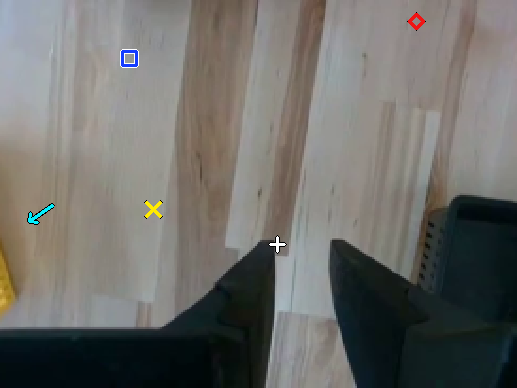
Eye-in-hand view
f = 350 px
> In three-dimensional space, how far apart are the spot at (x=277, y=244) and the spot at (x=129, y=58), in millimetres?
159 millimetres.
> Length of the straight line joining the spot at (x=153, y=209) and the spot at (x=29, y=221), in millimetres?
87 millimetres.
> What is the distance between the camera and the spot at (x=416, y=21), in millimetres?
224 millimetres.
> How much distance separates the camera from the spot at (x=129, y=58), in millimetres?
235 millimetres.
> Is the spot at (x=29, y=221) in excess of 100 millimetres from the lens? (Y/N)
Y.
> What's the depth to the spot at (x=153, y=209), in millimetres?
243 millimetres.
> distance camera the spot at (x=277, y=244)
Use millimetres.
241 millimetres.
